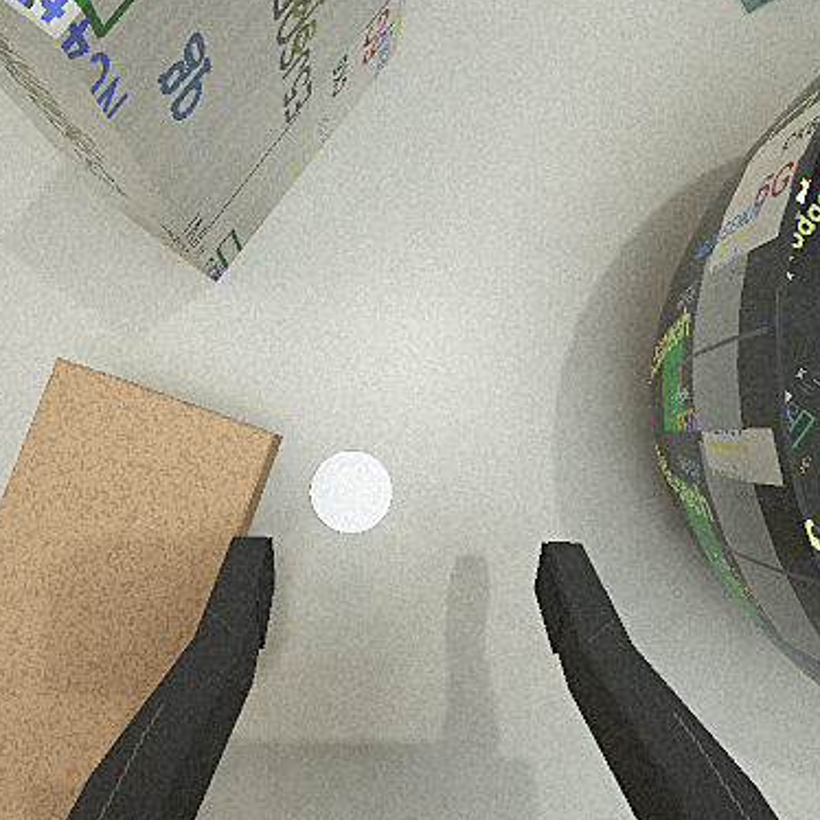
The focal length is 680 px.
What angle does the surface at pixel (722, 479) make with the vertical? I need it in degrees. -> 5 deg.
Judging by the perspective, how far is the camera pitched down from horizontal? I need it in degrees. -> 82 deg.
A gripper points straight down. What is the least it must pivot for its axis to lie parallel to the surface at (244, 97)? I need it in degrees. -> 0 deg.
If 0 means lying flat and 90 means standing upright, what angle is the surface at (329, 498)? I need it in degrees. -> 0 deg.
